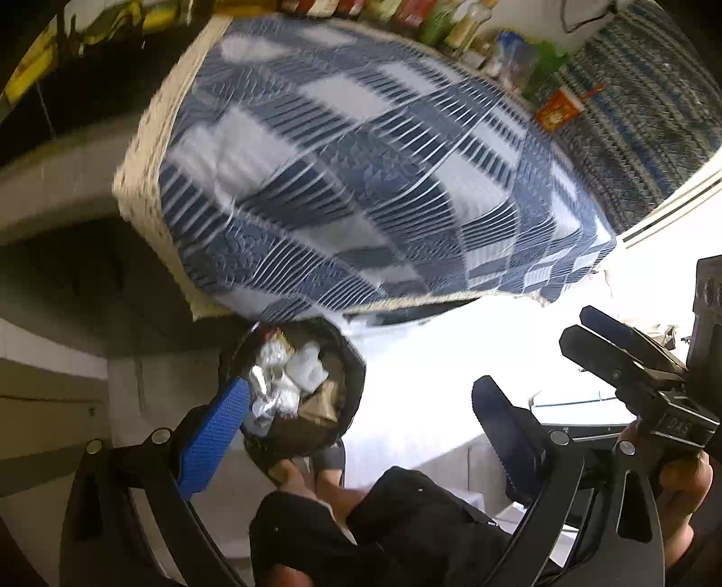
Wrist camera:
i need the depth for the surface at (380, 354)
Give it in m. 1.088 m
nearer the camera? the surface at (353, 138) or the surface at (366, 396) The surface at (353, 138)
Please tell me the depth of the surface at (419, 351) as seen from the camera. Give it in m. 1.152 m
